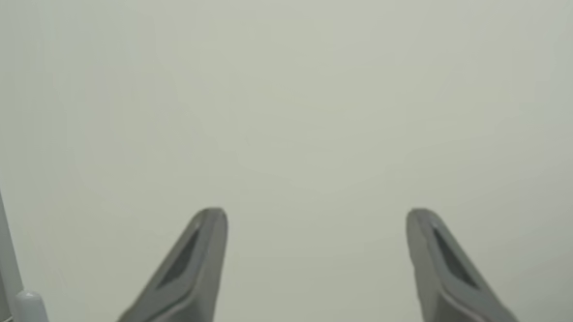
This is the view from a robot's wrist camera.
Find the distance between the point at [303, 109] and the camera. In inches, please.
27 inches
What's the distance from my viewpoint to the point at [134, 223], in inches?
29 inches
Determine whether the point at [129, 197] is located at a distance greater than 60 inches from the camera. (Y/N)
N
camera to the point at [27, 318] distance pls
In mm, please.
757 millimeters
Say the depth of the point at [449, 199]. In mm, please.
726 millimeters
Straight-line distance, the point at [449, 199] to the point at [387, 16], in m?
0.29 meters
